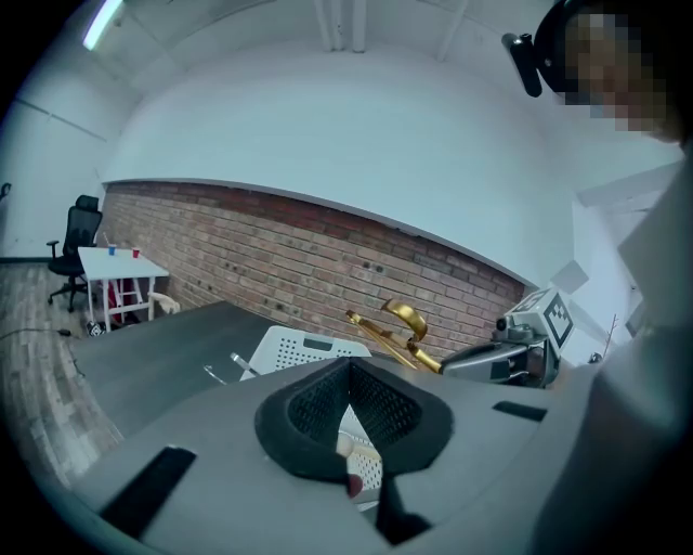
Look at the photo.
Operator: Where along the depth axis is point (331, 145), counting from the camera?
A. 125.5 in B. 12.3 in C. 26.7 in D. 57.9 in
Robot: C
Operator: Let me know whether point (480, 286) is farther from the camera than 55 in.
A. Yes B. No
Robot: B
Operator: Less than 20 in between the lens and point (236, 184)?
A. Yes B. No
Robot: B
